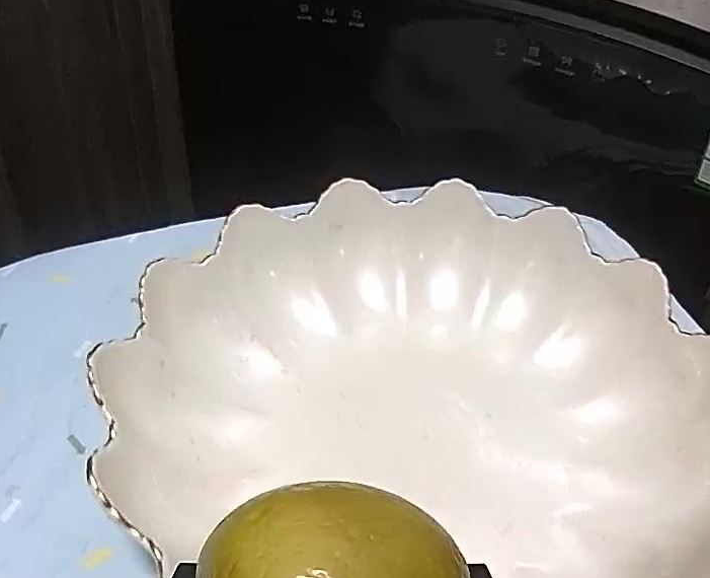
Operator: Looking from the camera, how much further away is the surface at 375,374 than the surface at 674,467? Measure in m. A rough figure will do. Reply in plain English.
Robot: The extra depth of the surface at 375,374 over the surface at 674,467 is 0.08 m.
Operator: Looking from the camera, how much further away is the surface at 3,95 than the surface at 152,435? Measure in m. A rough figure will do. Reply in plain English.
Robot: The extra depth of the surface at 3,95 over the surface at 152,435 is 0.27 m.
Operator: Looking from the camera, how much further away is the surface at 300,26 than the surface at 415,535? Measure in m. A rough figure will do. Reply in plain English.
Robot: The extra depth of the surface at 300,26 over the surface at 415,535 is 0.48 m.
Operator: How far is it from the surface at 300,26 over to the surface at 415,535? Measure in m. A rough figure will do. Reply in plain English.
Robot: The 3D distance between the surface at 300,26 and the surface at 415,535 comes to 0.56 m.
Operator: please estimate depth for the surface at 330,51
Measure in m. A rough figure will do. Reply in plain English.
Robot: Relative to the camera, the surface at 330,51 sits at a depth of 0.57 m.
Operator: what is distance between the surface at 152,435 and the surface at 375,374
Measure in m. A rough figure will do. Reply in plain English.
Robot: The actual distance between the surface at 152,435 and the surface at 375,374 is close to 0.12 m.
